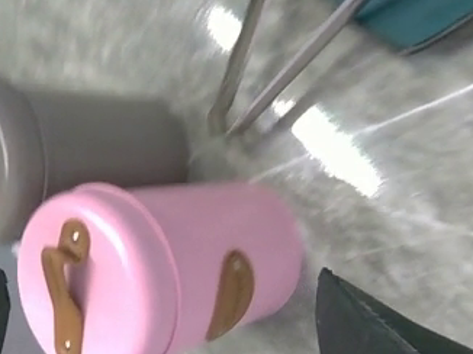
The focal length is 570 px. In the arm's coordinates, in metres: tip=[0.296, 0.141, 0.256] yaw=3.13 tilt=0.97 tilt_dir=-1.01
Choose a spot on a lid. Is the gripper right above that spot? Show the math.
Lid: at (96, 267)
Spot straight below the gripper: (431, 209)
Error right in the picture: about -0.115 m
Error up in the picture: about -0.023 m
Picture right, in the arm's axes = (cos(yaw), sin(yaw)) = (cos(3.13), sin(3.13)) = (-1.000, 0.012)
Picture up, in the arm's axes = (-sin(yaw), cos(yaw)) = (-0.012, -1.000)
Move = error right * picture right + error up * picture up = -0.115 * (-1.000, 0.012) + (-0.023) * (-0.012, -1.000) = (0.115, 0.022) m
Target = tip + move = (0.296, 0.141) + (0.115, 0.022) = (0.411, 0.163) m
Length of the move = sqrt(0.115^2 + 0.022^2) = 0.117 m
Lined up (within 0.02 m)? 0.117 >= 0.02, so no
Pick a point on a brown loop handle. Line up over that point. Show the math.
Brown loop handle: at (73, 250)
Spot straight below the gripper: (431, 209)
Error right in the picture: about -0.128 m
Error up in the picture: about -0.015 m
Picture right, in the arm's axes = (cos(yaw), sin(yaw)) = (cos(3.13), sin(3.13)) = (-1.000, 0.012)
Picture up, in the arm's axes = (-sin(yaw), cos(yaw)) = (-0.012, -1.000)
Move = error right * picture right + error up * picture up = -0.128 * (-1.000, 0.012) + (-0.015) * (-0.012, -1.000) = (0.128, 0.013) m
Target = tip + move = (0.296, 0.141) + (0.128, 0.013) = (0.424, 0.154) m
Length of the move = sqrt(0.128^2 + 0.013^2) = 0.129 m
Lined up already (within 0.02 m)? 0.129 >= 0.02, so no
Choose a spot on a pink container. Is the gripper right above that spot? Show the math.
Pink container: at (134, 276)
Spot straight below the gripper: (431, 209)
Error right in the picture: about -0.090 m
Error up in the picture: about -0.025 m
Picture right, in the arm's axes = (cos(yaw), sin(yaw)) = (cos(3.13), sin(3.13)) = (-1.000, 0.012)
Picture up, in the arm's axes = (-sin(yaw), cos(yaw)) = (-0.012, -1.000)
Move = error right * picture right + error up * picture up = -0.090 * (-1.000, 0.012) + (-0.025) * (-0.012, -1.000) = (0.090, 0.024) m
Target = tip + move = (0.296, 0.141) + (0.090, 0.024) = (0.386, 0.165) m
Length of the move = sqrt(0.090^2 + 0.024^2) = 0.093 m
Lined up (within 0.02 m)? 0.093 >= 0.02, so no
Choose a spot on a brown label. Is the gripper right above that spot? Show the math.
Brown label: at (237, 279)
Spot straight below the gripper: (431, 209)
Error right in the picture: about -0.082 m
Error up in the picture: about -0.039 m
Picture right, in the arm's axes = (cos(yaw), sin(yaw)) = (cos(3.13), sin(3.13)) = (-1.000, 0.012)
Picture up, in the arm's axes = (-sin(yaw), cos(yaw)) = (-0.012, -1.000)
Move = error right * picture right + error up * picture up = -0.082 * (-1.000, 0.012) + (-0.039) * (-0.012, -1.000) = (0.082, 0.038) m
Target = tip + move = (0.296, 0.141) + (0.082, 0.038) = (0.378, 0.179) m
Length of the move = sqrt(0.082^2 + 0.038^2) = 0.090 m
Lined up (within 0.02 m)? 0.090 >= 0.02, so no
